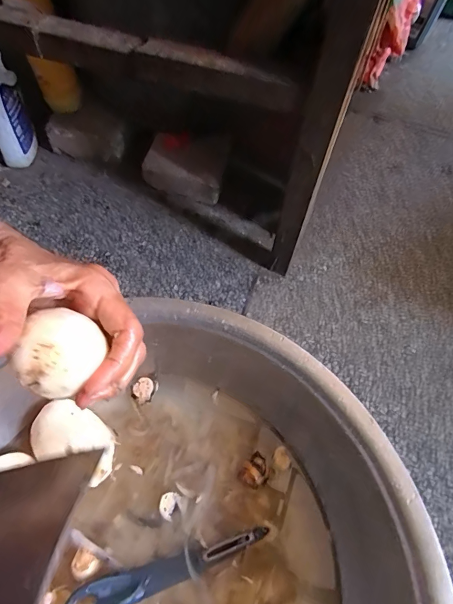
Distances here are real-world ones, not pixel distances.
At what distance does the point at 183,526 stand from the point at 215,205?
40.7 cm

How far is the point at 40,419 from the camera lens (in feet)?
1.150

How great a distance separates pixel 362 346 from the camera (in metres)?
0.486

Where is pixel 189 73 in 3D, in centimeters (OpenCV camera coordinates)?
(-3.3, -20.4, 32.7)

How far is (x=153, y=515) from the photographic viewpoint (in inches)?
14.18

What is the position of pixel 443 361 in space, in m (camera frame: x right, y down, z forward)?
(0.272, 0.073, 0.486)

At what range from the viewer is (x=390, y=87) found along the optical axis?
0.803m

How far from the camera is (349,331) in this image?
49.3 centimetres

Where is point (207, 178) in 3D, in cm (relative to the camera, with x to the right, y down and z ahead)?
(-2.7, -17.5, 52.1)

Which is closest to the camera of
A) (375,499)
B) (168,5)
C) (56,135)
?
(375,499)

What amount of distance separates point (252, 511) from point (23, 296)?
302 millimetres

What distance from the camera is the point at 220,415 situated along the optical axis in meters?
0.417

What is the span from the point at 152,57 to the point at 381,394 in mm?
434

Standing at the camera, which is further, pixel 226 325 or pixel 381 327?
pixel 381 327

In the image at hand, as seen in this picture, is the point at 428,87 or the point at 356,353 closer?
the point at 356,353

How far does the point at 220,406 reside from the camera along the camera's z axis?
417 mm

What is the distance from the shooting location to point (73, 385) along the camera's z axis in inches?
8.24

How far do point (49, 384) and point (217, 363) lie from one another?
0.664 feet

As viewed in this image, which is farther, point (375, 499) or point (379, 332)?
point (379, 332)

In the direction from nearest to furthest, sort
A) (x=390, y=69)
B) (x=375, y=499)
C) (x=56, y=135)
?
(x=375, y=499) → (x=56, y=135) → (x=390, y=69)

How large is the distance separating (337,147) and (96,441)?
585 mm

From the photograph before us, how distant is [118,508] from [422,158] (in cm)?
70.4

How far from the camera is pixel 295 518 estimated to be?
1.214 feet
